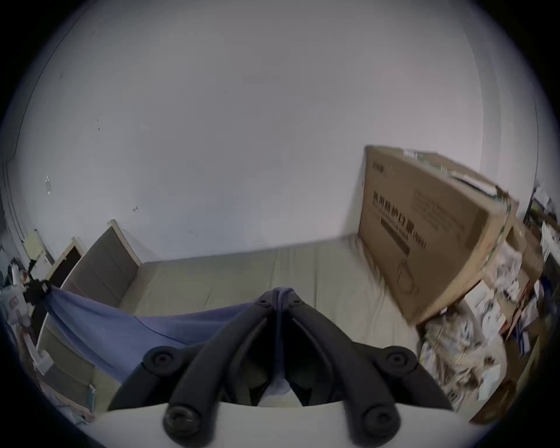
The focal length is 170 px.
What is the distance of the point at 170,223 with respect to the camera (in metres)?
0.792

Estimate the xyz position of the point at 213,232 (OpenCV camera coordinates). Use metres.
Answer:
(-0.358, 0.041, 0.843)

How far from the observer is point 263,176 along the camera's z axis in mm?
709

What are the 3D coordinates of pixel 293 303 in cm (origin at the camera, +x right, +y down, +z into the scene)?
(0.8, 4.7, 9.1)

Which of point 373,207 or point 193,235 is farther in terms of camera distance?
point 193,235

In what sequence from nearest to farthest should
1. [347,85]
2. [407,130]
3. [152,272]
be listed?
[347,85]
[407,130]
[152,272]

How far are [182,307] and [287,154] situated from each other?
84.1 cm

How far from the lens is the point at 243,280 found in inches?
29.23

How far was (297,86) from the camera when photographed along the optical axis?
501mm

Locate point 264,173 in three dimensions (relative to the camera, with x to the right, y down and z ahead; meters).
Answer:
(-0.065, -0.224, 0.701)

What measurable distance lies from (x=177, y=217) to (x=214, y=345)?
895mm

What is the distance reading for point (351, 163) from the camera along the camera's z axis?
27.40 inches

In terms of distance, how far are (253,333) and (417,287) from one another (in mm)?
617

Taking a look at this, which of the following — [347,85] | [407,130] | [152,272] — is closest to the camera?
[347,85]

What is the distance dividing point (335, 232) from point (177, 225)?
888 millimetres

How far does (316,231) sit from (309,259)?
0.557 ft

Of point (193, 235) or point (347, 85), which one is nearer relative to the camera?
point (347, 85)

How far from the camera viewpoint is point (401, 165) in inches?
17.83

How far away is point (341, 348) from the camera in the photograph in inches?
2.03

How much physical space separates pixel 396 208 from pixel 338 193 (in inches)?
12.15

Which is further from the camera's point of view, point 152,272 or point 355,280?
point 152,272

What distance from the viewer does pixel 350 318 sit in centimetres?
51.7

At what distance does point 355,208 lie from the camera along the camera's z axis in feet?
2.722
